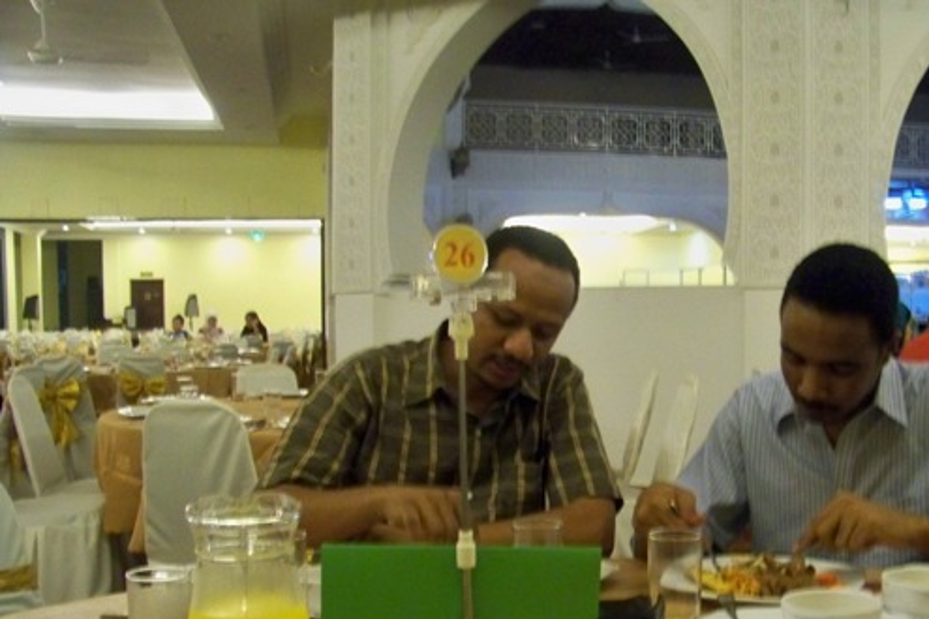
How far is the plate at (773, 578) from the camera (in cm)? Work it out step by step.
Endpoints: (700, 577), (865, 577)
True span ≈ 22.4 cm
Span in pixels = 865 - 700 = 165 px
Focal length ≈ 1140 px
Distance from the camera = focal length × true span / span in pixels = 1140 × 22.4 / 165 = 154.8 cm
